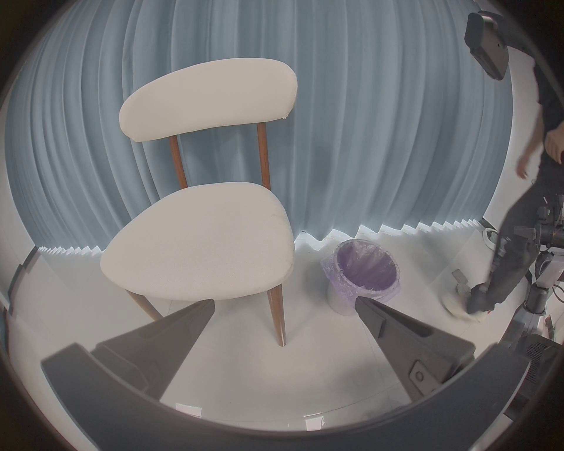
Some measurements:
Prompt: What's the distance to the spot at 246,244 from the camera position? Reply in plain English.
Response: 244 millimeters or so.

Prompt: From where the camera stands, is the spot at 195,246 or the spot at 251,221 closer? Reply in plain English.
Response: The spot at 195,246 sits closer.

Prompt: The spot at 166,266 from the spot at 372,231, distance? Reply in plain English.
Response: It comes to 1089 millimeters.

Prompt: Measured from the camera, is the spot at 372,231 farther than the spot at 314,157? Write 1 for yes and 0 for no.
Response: 1

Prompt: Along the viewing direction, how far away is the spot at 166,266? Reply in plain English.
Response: Estimated at 211 millimeters.

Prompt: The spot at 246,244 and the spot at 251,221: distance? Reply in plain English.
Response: approx 61 millimeters

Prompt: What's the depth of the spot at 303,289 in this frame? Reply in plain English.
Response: Depth: 663 millimeters.

